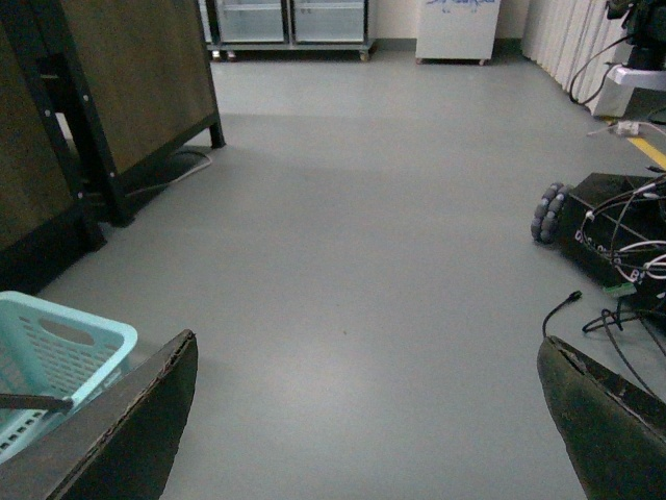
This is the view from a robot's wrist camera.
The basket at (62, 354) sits 668 millimetres from the camera.
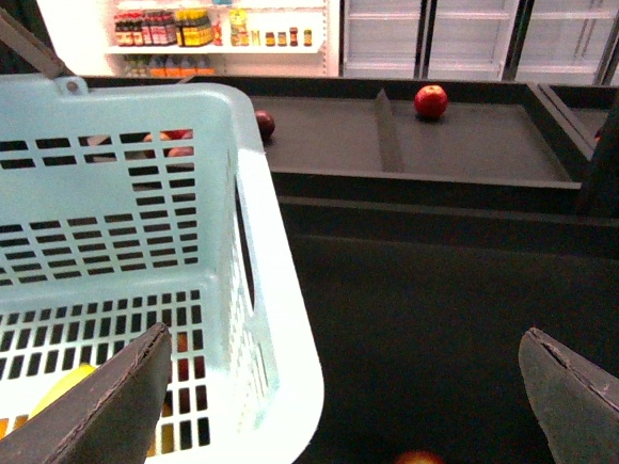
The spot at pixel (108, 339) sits 380 millimetres from the camera.
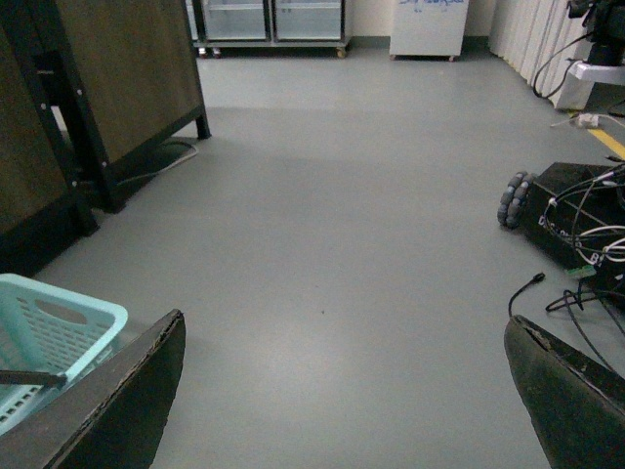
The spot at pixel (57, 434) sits 61 millimetres from the camera.
